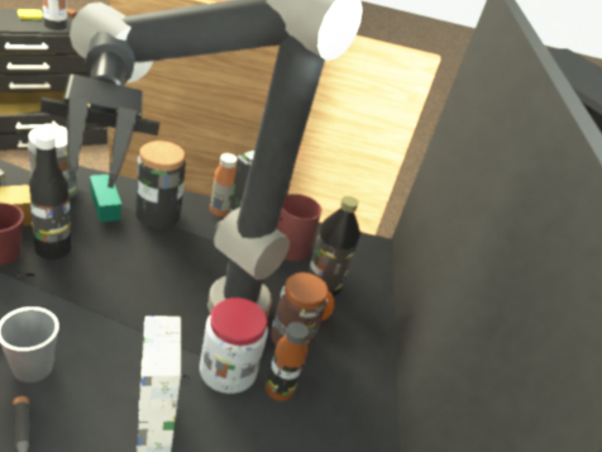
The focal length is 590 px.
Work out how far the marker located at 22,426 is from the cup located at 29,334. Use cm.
About 13.7 cm.

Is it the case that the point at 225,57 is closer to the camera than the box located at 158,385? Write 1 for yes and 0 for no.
0

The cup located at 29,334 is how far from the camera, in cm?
About 83.0 cm.

